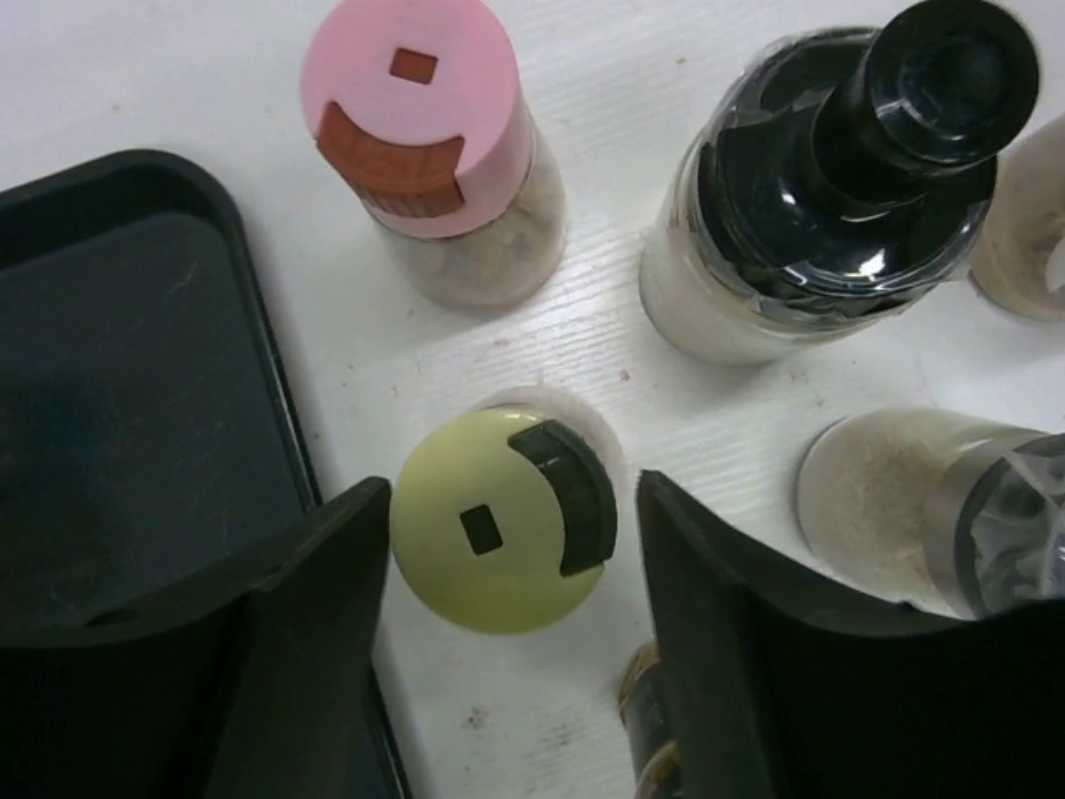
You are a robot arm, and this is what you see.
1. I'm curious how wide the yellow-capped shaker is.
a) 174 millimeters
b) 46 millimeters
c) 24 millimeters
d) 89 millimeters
b) 46 millimeters
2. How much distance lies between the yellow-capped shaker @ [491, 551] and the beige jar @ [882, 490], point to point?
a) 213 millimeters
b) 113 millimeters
b) 113 millimeters
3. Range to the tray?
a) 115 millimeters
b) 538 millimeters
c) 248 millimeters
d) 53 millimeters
c) 248 millimeters
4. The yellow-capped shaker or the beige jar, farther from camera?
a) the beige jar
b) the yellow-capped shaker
a) the beige jar
